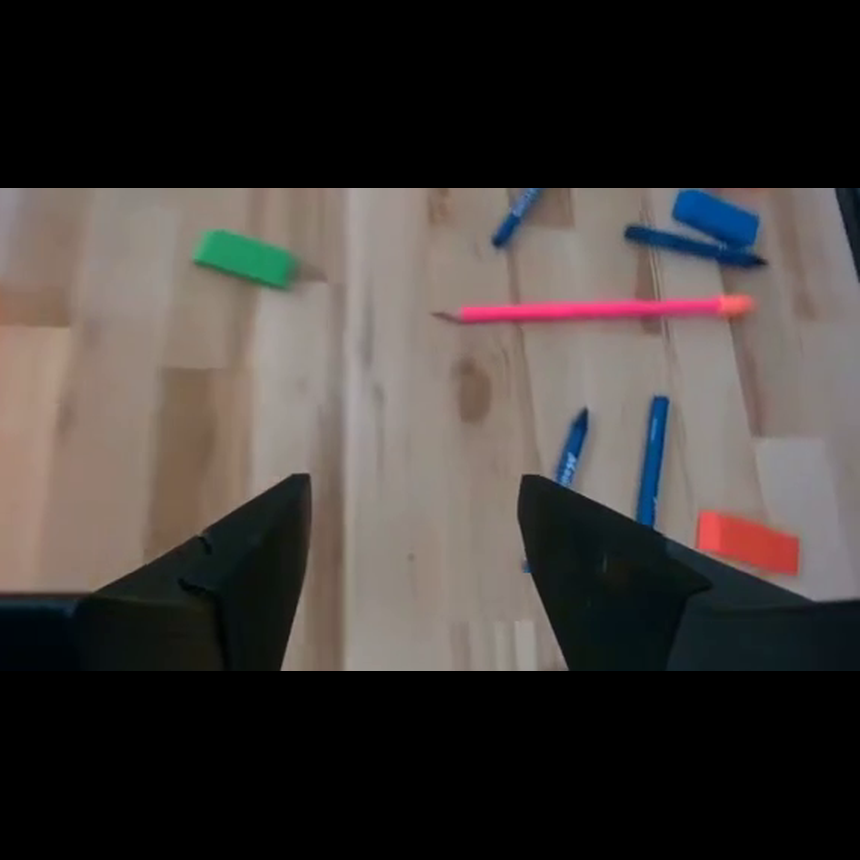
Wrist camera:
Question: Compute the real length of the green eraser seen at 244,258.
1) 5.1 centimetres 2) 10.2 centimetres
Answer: 1

